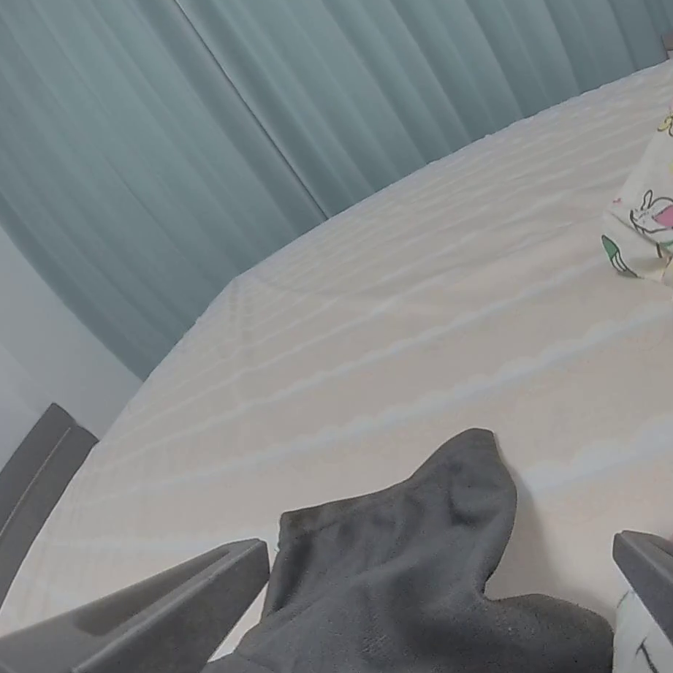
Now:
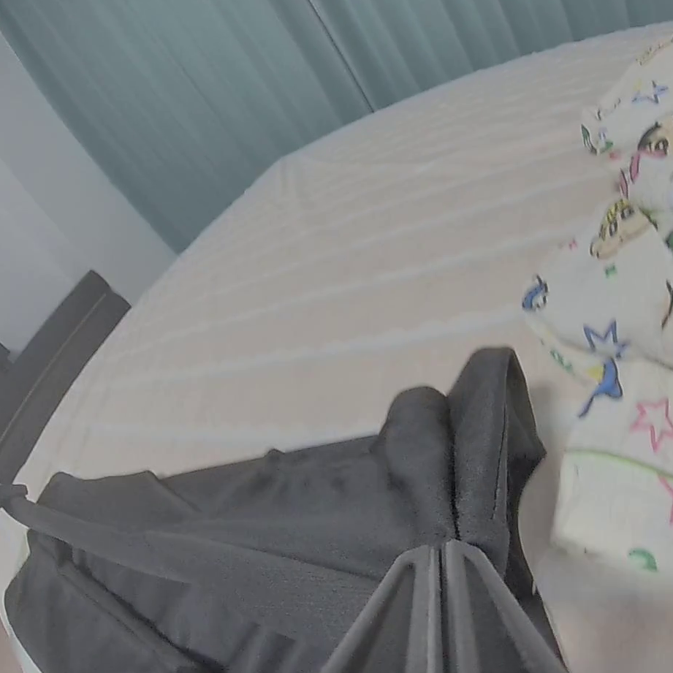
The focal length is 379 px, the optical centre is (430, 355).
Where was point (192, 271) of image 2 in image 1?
[135, 434]
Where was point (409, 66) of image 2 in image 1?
[358, 166]
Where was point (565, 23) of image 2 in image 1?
[512, 99]
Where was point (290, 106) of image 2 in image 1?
[242, 221]
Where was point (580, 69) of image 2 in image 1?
[549, 146]
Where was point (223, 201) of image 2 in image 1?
[185, 323]
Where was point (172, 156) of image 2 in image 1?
[129, 280]
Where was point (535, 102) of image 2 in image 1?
[508, 197]
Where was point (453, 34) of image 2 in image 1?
[399, 128]
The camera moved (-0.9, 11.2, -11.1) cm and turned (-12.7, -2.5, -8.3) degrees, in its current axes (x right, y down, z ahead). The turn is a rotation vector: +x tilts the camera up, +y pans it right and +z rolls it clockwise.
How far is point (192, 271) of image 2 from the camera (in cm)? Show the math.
Match in image 1: (135, 434)
Lens distortion: too large to triangulate
Depth ~ 70.3 cm
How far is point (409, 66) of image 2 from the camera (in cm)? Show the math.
Match in image 1: (358, 166)
Lens distortion: too large to triangulate
Depth ~ 119.1 cm
